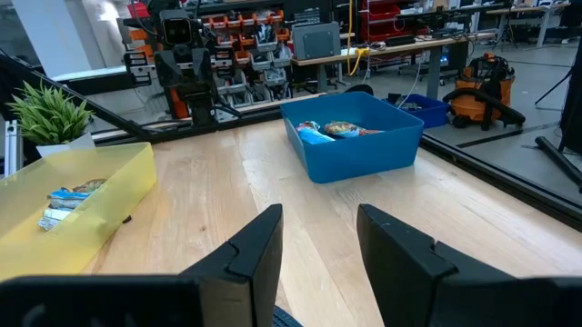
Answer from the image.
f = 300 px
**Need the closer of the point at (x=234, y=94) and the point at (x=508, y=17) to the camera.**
point at (x=234, y=94)

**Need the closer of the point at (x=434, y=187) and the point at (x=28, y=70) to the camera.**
point at (x=434, y=187)

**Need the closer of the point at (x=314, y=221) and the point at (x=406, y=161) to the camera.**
point at (x=314, y=221)

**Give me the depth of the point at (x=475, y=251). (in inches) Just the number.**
11.6

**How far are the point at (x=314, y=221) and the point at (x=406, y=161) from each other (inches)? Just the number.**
7.3

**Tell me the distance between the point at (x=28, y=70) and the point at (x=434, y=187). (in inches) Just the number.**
30.5

